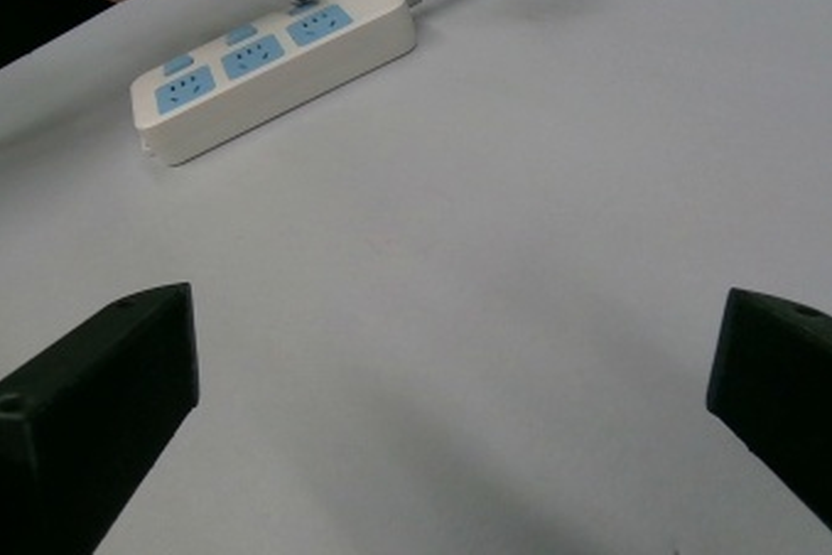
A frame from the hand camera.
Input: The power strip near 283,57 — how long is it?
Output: 160 millimetres.
